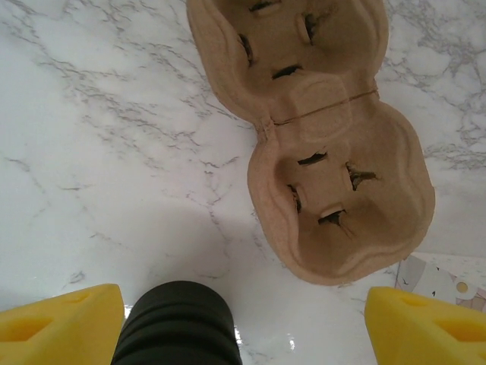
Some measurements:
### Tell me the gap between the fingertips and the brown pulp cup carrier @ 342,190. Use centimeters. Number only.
14.9

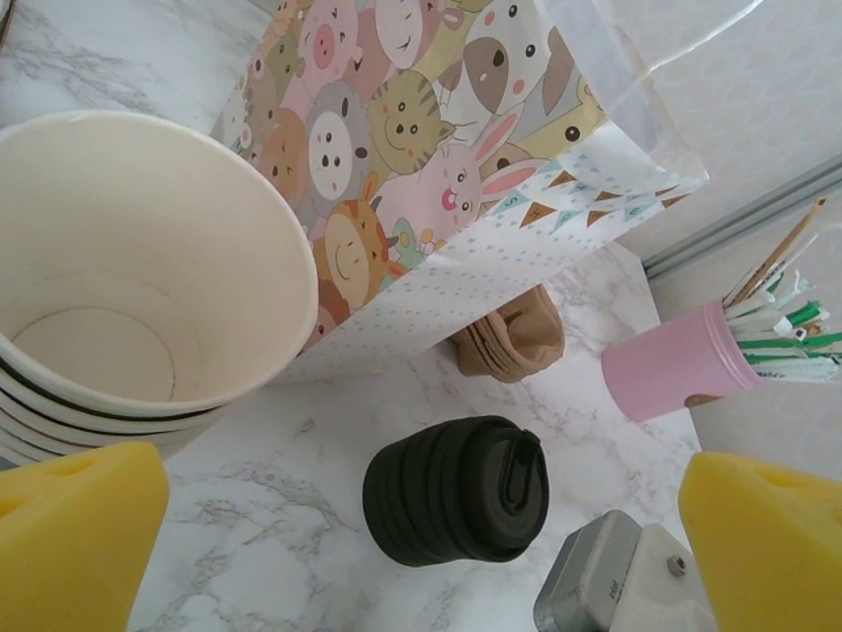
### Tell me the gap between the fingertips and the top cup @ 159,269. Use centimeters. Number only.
14.3

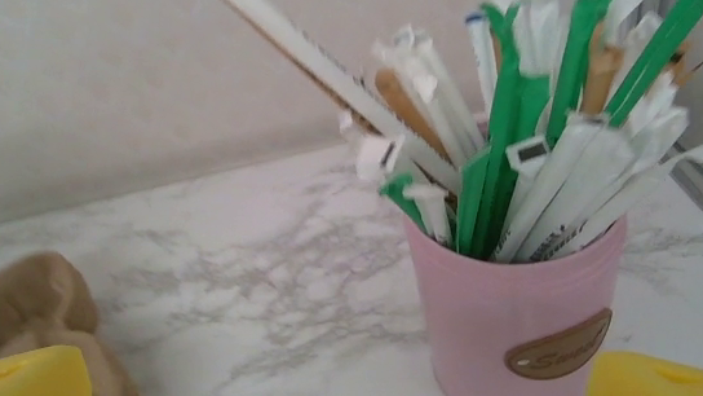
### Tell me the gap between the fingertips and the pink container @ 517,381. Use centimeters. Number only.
20.4

